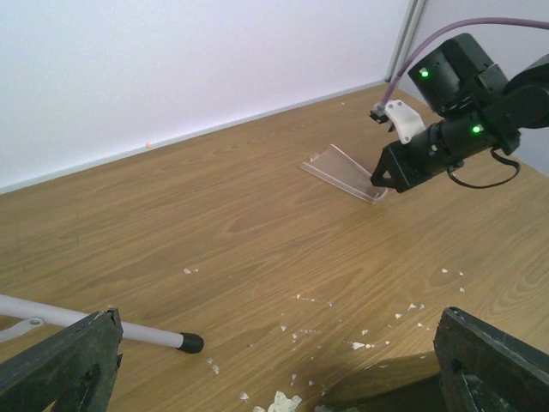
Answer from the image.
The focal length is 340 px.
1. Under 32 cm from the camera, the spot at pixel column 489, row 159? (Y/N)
N
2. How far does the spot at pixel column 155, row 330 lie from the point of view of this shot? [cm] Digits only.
32.0
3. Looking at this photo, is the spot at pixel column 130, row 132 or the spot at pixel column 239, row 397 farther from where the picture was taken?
spot at pixel column 130, row 132
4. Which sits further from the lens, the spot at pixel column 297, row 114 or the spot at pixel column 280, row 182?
spot at pixel column 297, row 114
